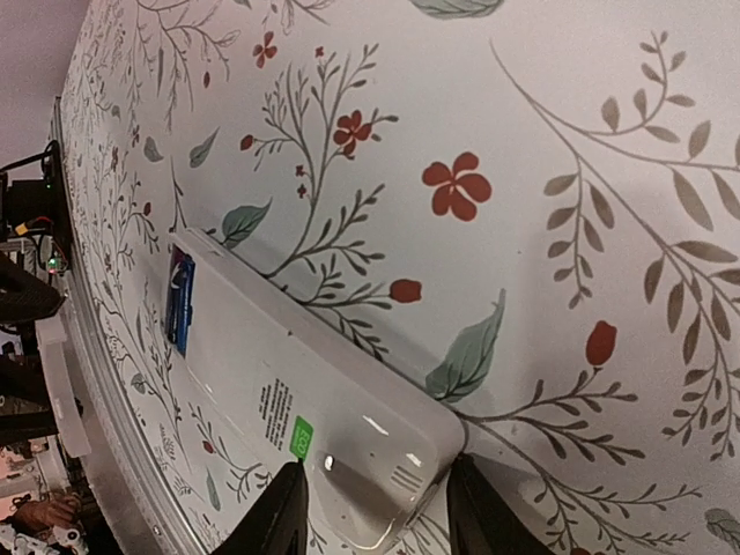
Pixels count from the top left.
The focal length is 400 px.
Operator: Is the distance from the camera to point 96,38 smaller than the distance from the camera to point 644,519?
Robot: No
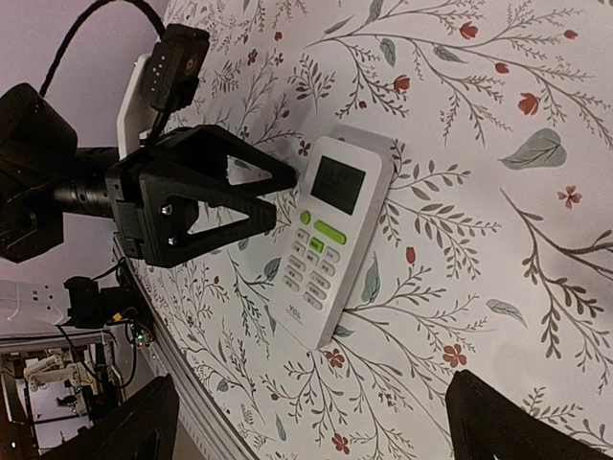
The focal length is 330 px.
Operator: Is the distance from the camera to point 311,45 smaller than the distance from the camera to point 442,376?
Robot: No
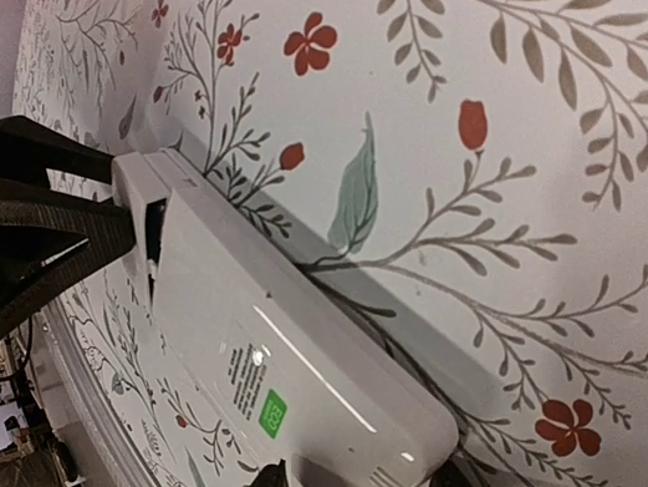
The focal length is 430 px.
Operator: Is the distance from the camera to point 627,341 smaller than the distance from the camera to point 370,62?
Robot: Yes
